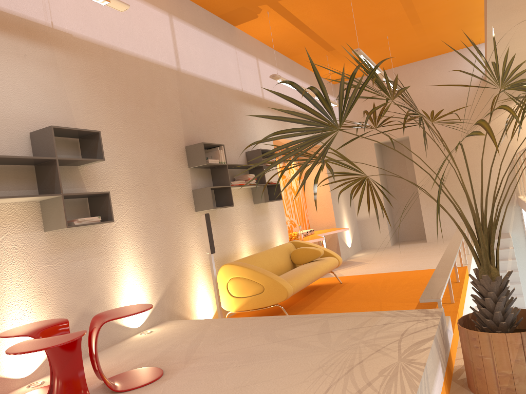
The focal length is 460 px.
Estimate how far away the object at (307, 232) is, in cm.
912.0
